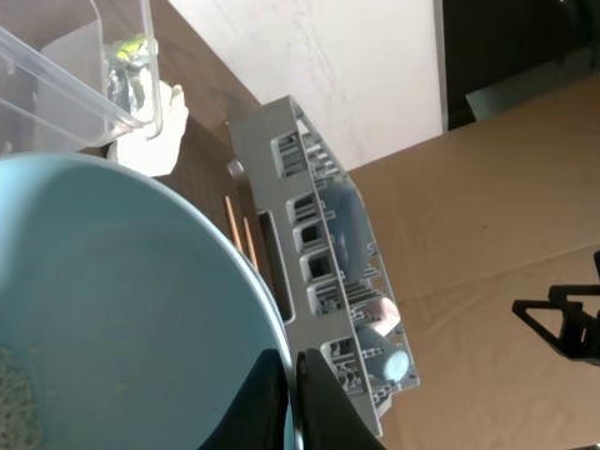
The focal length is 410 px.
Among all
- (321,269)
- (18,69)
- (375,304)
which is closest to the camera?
(18,69)

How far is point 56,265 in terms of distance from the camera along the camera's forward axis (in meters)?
0.132

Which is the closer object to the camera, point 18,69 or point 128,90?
point 18,69

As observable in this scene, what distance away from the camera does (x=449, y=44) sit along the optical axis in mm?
860

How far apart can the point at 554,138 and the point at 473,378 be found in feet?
2.086

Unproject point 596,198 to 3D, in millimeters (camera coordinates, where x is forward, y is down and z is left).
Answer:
(972, -64, -706)

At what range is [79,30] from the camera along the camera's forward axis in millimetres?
252

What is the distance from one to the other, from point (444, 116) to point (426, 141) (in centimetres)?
9.4

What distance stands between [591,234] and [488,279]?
252 mm

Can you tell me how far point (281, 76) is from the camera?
2.477 ft

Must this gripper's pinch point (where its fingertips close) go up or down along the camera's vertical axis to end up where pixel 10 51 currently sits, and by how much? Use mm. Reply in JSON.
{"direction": "up", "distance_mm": 97}

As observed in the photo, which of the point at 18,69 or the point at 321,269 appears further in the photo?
the point at 321,269

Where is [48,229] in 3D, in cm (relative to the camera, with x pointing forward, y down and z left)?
(12.4, 0.1, 7.9)

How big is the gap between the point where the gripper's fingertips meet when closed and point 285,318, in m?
0.409

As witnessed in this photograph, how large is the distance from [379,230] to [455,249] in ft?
0.687

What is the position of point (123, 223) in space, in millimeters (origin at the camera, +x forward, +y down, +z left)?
(126, -1, 55)

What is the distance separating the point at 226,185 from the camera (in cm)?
51.2

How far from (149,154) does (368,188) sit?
3.028 ft

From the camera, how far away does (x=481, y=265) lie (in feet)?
3.418

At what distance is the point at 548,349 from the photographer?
37.46 inches

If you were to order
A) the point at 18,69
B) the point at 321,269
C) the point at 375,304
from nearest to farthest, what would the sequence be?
the point at 18,69
the point at 321,269
the point at 375,304

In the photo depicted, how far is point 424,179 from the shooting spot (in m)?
1.143

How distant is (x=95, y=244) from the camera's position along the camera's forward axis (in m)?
0.131

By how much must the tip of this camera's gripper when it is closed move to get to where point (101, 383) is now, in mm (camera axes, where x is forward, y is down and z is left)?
(42, 21, 65)

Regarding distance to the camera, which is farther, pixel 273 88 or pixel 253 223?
pixel 273 88

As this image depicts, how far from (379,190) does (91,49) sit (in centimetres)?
100.9

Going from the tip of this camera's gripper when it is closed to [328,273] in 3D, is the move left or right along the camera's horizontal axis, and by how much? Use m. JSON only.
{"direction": "right", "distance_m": 0.038}
